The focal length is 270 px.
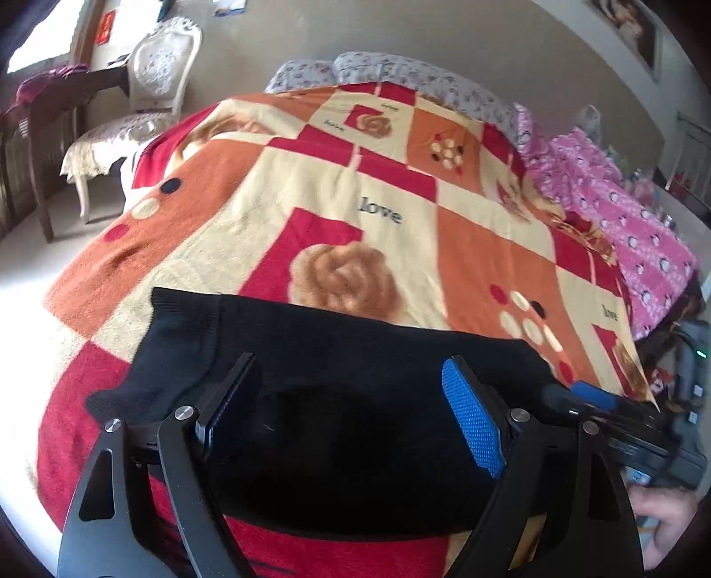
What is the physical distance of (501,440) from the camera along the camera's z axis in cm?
6.0

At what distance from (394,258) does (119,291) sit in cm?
26.8

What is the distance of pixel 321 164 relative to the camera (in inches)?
13.62

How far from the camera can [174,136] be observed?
0.435 metres

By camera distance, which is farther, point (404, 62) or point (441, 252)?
point (404, 62)

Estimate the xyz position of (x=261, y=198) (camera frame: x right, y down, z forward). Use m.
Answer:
(-0.107, -0.107, 0.298)

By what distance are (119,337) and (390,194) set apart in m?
0.339

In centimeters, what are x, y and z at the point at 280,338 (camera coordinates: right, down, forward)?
(-4.2, 2.8, 15.5)

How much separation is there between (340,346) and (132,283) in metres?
0.177

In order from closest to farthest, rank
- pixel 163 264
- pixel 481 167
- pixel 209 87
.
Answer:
pixel 163 264 < pixel 481 167 < pixel 209 87

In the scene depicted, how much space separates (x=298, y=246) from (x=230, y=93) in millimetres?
1376

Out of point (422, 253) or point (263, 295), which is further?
point (422, 253)

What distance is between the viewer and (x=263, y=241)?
0.255 metres

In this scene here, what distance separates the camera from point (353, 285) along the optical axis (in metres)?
0.240

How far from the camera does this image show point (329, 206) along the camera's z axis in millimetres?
316

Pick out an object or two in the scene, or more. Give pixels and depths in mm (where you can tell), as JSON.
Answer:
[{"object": "chair", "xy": [151, 94]}, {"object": "black pants", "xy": [338, 400], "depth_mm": 139}, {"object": "patterned blanket", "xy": [356, 214], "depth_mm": 319}, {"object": "pink quilt", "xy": [622, 214]}]

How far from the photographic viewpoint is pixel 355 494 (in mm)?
109

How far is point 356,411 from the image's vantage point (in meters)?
0.136
